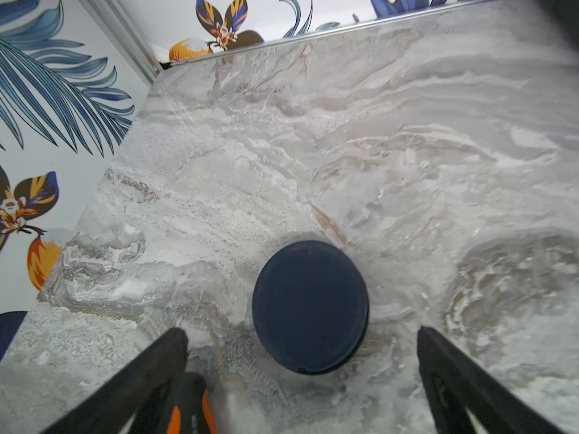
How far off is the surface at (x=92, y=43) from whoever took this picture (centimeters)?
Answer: 34.5cm
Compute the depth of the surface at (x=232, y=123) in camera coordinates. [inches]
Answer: 12.1in
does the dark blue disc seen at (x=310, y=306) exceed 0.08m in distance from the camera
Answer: yes
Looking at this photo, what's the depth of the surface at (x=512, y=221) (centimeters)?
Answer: 17.1cm
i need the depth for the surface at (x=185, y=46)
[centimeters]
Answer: 43.9cm
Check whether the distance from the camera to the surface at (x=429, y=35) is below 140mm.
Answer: no
